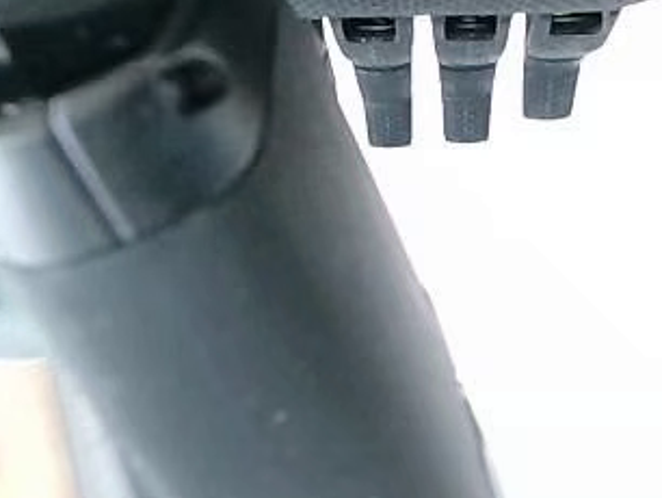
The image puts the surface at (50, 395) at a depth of 0.898 meters.
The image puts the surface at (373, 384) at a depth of 0.076 meters.
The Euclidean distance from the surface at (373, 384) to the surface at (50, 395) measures 0.916 meters.
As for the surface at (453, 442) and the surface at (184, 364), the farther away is the surface at (453, 442).
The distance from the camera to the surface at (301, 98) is 0.064 meters.
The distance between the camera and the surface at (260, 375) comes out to 0.069 meters.
